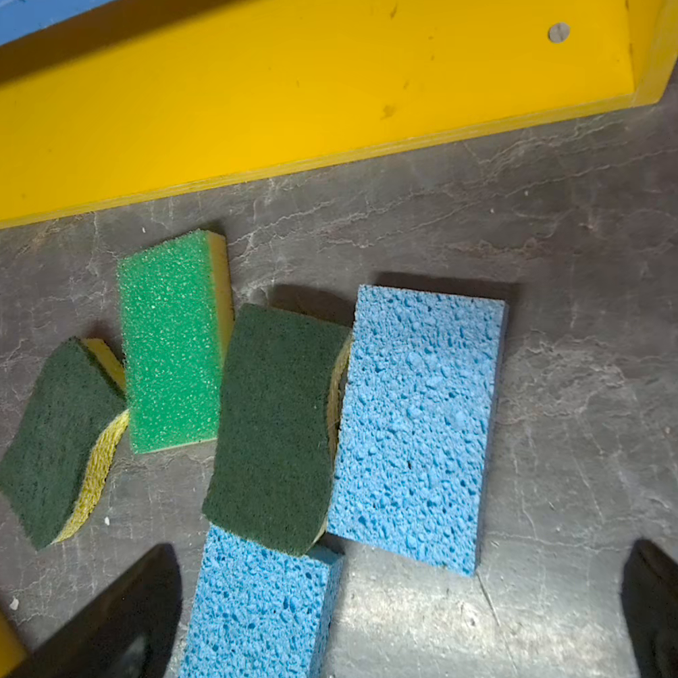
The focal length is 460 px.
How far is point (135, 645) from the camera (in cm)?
8.0
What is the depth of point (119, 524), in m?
0.293
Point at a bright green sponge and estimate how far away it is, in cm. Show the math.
Position in the image: (171, 340)
Edges: (171, 239), (186, 445)
Span in the image = sqrt((186 - 171)**2 + (445 - 239)**2) = 207 px
Real span ~ 11.4 cm
Distance from the camera = focal length * real span / span in the image = 460 * 11.4 / 207 = 25.3 cm
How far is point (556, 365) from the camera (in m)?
0.215
